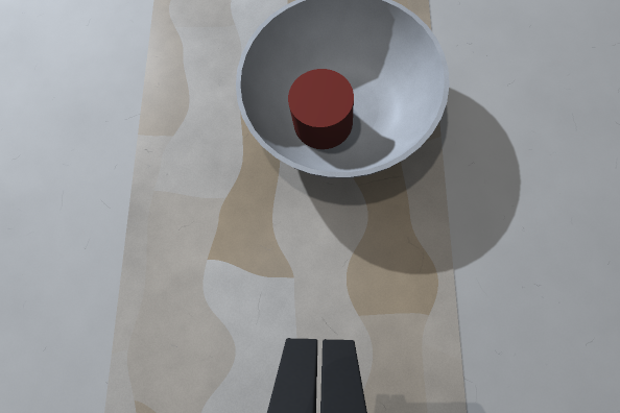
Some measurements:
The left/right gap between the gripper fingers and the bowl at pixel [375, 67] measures 1.3 inches to the right.
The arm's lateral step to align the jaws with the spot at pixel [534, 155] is 5.5 inches to the right.
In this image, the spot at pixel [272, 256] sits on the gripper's left.
